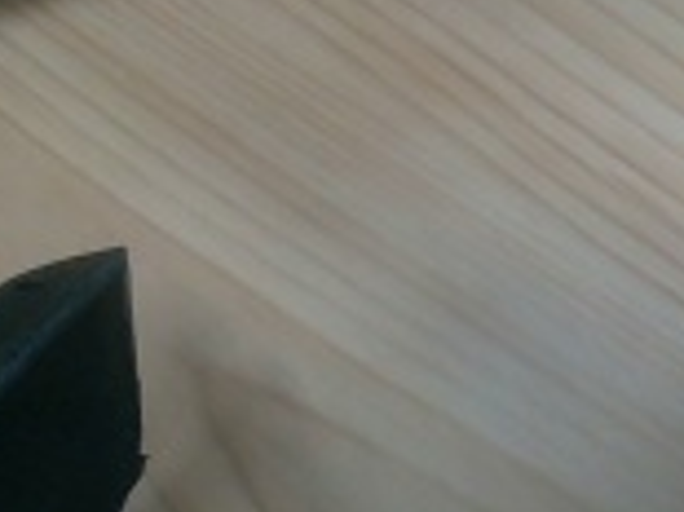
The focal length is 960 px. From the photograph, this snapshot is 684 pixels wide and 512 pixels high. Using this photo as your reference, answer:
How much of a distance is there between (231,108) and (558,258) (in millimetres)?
50

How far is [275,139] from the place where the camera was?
0.133 m

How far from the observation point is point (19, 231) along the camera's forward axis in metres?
0.127

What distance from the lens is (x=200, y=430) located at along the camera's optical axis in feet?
0.365

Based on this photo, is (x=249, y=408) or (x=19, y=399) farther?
(x=249, y=408)

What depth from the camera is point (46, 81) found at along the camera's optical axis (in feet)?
0.460

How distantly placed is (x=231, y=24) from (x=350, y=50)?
0.019 meters

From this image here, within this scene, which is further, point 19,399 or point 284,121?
point 284,121

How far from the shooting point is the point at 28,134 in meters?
0.135

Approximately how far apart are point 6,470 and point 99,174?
6.8 centimetres

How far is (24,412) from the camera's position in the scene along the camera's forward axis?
0.071 metres

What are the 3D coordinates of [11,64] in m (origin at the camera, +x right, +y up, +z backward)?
(-0.048, 0.028, -0.142)

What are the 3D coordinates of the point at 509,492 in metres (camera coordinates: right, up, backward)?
(0.019, -0.026, -0.105)

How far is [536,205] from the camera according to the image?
0.407 ft

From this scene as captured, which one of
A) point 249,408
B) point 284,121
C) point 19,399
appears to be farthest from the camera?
point 284,121

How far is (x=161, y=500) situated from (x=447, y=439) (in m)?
0.033

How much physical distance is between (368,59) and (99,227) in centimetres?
4.5

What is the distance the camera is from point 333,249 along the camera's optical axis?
123mm

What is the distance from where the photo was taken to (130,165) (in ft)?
0.432

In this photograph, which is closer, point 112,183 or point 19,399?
point 19,399

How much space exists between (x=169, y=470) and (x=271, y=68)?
60mm

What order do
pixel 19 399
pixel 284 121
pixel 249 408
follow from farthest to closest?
1. pixel 284 121
2. pixel 249 408
3. pixel 19 399

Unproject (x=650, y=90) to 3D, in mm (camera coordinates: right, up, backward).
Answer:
(44, 23, -133)
